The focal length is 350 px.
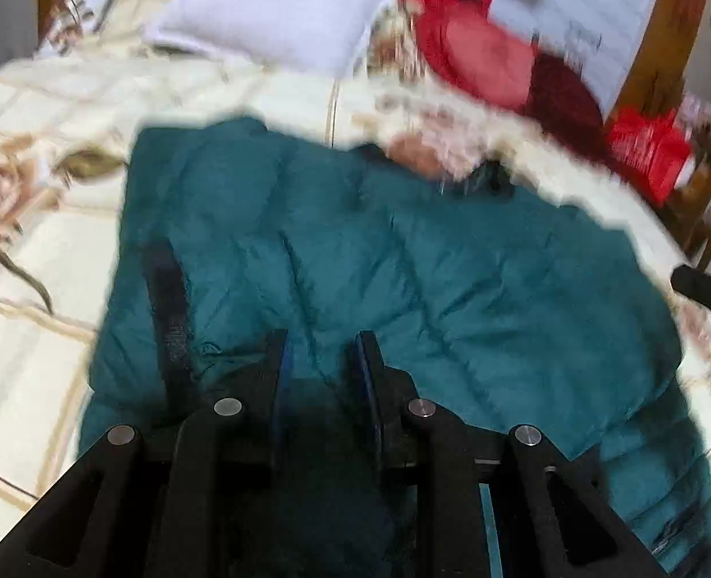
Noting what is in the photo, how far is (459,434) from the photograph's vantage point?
0.234 ft

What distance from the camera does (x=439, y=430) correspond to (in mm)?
73

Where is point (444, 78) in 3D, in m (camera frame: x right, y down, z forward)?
(0.254, -0.555, 0.808)

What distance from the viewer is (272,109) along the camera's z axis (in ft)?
1.19

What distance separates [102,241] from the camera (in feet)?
0.60

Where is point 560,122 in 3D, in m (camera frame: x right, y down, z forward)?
(0.632, -0.478, 0.850)

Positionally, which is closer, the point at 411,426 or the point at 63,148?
the point at 411,426

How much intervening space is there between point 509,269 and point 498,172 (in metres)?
0.20

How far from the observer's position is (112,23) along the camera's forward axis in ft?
1.42

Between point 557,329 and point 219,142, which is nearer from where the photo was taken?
point 557,329

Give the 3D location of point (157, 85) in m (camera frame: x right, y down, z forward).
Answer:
(-0.239, -0.247, 0.330)

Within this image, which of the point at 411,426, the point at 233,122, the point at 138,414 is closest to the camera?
the point at 411,426

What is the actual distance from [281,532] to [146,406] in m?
0.06

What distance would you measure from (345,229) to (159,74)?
0.43 meters

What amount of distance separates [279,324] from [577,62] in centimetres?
135.1

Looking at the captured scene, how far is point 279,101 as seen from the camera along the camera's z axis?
385 millimetres

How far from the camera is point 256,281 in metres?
0.13

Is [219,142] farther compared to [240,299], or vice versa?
[219,142]

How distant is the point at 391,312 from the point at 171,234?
0.10 meters

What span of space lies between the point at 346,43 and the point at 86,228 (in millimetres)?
565

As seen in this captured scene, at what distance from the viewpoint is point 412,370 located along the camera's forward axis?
5.03 inches

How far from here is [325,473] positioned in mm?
96

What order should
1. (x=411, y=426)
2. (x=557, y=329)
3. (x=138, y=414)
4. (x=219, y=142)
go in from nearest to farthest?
(x=411, y=426)
(x=138, y=414)
(x=557, y=329)
(x=219, y=142)
